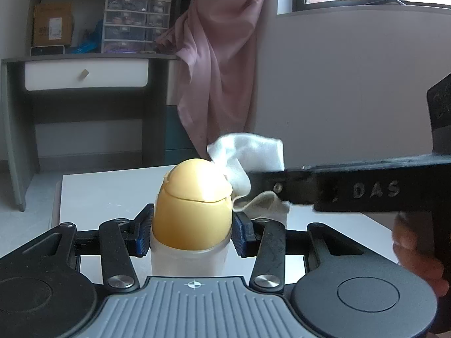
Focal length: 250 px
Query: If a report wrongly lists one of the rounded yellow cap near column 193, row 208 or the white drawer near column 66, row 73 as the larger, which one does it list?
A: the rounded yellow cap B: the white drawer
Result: A
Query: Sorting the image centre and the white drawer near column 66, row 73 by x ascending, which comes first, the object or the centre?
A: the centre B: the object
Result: B
